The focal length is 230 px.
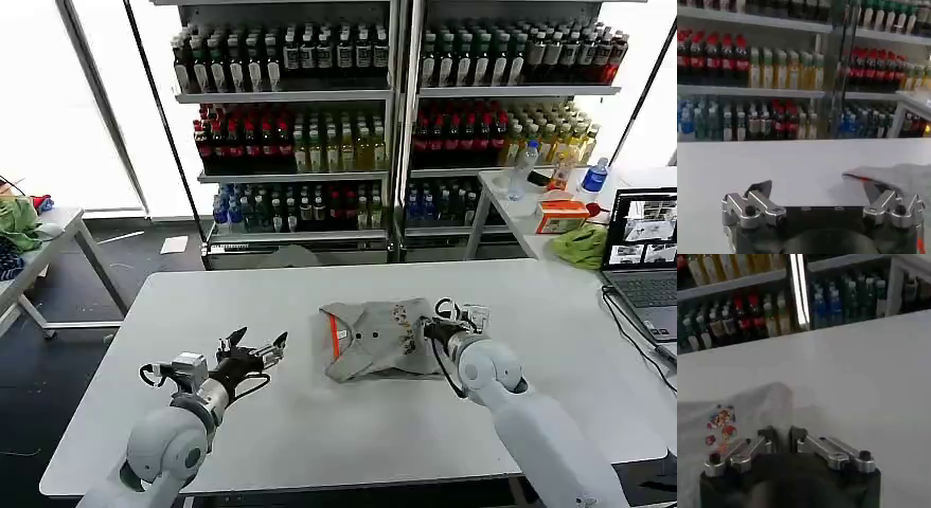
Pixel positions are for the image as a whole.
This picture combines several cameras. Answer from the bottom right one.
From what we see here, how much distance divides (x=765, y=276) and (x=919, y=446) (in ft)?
3.262

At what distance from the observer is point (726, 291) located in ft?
4.082

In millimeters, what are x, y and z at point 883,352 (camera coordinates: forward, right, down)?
(349, 115, -41)

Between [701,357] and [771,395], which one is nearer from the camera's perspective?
[771,395]

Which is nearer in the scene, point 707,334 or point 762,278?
point 762,278

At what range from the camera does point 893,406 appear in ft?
0.883

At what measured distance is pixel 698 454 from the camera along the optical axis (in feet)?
0.686

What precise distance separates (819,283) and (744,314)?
1.441ft

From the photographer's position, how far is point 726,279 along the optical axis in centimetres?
103.0

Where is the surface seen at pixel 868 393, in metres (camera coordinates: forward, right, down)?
(0.289, 0.077, 0.016)

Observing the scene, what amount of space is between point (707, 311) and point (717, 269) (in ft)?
0.879

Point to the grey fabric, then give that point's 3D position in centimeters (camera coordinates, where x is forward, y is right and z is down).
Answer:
(677, 446), at (22.1, -13.1, 6.8)

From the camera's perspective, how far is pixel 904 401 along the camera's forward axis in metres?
0.274

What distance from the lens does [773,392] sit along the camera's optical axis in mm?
267

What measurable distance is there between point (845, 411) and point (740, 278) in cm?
95.6

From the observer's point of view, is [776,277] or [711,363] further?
[776,277]

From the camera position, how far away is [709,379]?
0.346 metres

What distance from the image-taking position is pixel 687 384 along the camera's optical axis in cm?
34.3
